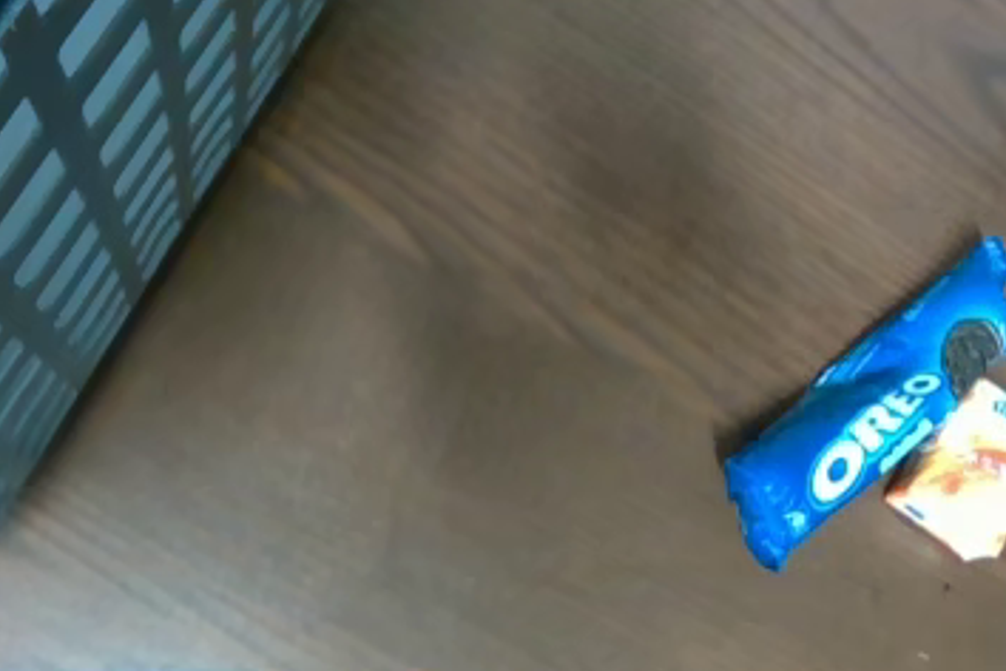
Input: Could you tell me the width of the blue packet?
[1] 3.8 cm
[2] 5.4 cm
Output: 2
Input: What's the z-distance of the blue packet from the camera?
[1] 68.8 cm
[2] 24.5 cm
[3] 41.1 cm
Output: 3
